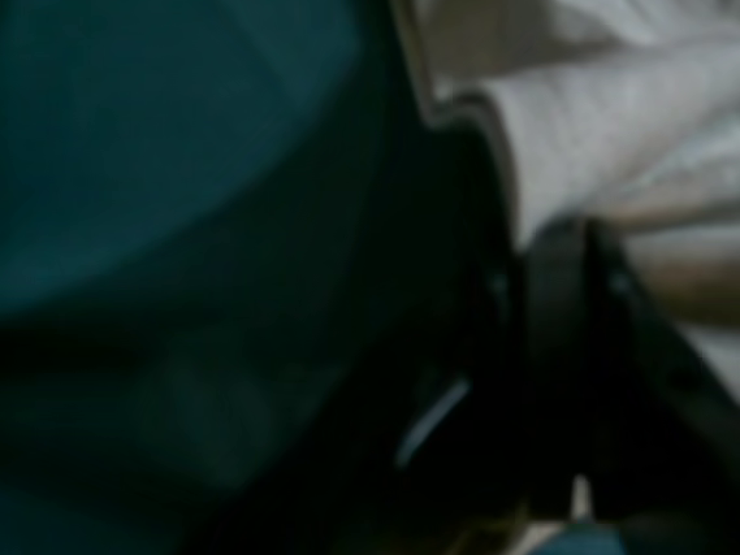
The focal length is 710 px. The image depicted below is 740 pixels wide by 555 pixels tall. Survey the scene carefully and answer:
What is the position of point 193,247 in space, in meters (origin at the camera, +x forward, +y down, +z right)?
(0.179, -0.006, -0.038)

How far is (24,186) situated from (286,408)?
74 millimetres

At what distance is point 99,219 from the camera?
179 millimetres

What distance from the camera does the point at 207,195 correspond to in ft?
0.590

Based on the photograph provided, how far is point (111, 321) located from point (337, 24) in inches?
3.44

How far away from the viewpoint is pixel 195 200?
180mm

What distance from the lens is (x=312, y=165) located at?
0.593ft

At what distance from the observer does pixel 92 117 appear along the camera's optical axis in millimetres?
182

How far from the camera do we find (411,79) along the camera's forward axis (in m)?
0.182

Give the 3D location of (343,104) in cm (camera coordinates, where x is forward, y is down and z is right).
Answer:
(18.2, -4.2, -0.5)

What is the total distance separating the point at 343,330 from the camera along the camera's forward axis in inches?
6.95

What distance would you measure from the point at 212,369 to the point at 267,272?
2.6 cm

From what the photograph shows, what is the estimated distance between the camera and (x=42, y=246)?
179mm

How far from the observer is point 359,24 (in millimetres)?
184

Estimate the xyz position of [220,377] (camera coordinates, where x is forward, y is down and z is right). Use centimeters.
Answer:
(17.5, 2.3, -3.3)

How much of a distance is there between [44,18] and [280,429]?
0.345 ft

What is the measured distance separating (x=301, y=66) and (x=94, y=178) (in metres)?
0.053

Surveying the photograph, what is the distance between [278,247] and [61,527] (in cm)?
7.7
